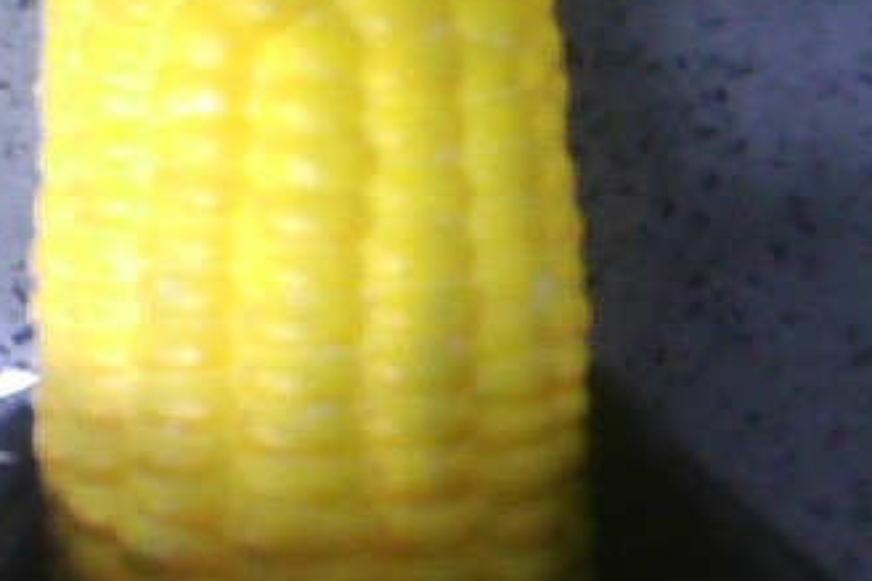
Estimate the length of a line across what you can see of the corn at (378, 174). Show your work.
True span ~ 4.0 cm
Edges: (42, 179), (572, 172)
Span in the image = sqrt((572 - 42)**2 + (179 - 172)**2) = 530 px
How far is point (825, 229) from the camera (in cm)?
13.9
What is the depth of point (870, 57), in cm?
13.9
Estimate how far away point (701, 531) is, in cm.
8.4
